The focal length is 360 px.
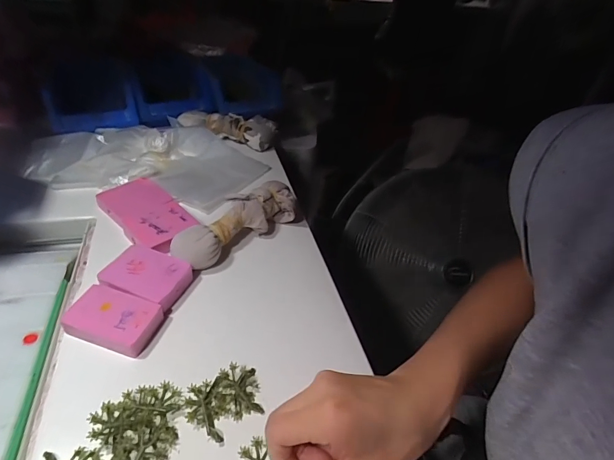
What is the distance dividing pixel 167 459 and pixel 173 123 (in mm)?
467

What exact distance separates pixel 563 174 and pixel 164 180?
16.71 inches

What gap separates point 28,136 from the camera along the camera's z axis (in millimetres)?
564

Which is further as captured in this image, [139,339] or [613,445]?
[139,339]

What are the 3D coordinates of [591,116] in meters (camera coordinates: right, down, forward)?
(0.188, -0.076, 0.254)

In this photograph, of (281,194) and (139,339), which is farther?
(281,194)

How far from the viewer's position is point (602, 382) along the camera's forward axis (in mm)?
188

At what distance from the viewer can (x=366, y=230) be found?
0.935m

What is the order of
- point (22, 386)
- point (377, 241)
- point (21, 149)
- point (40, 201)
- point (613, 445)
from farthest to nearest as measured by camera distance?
1. point (377, 241)
2. point (21, 149)
3. point (40, 201)
4. point (22, 386)
5. point (613, 445)

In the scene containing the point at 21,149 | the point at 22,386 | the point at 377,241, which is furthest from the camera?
the point at 377,241

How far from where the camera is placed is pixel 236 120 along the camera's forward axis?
57.9cm

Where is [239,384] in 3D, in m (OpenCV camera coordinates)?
(-0.053, 0.120, 0.280)

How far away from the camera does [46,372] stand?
27.1cm

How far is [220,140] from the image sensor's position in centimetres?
56.5

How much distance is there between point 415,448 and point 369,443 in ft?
0.106

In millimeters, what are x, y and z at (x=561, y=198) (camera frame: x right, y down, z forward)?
(155, -20, 234)

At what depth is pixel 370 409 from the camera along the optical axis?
224 mm

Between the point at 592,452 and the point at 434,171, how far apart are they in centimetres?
79.3

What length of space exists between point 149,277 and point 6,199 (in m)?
0.258

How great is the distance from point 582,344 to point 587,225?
0.222ft

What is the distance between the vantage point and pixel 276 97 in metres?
0.718

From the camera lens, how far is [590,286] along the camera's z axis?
206mm

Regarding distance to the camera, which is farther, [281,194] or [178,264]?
[281,194]
